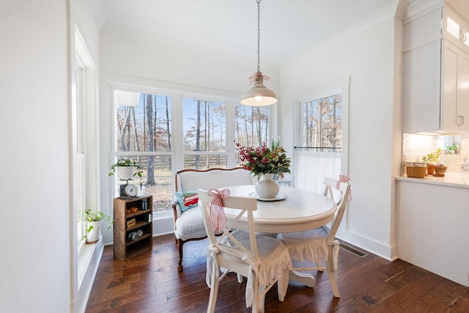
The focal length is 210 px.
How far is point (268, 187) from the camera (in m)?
1.87
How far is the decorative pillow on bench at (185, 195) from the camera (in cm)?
254.3
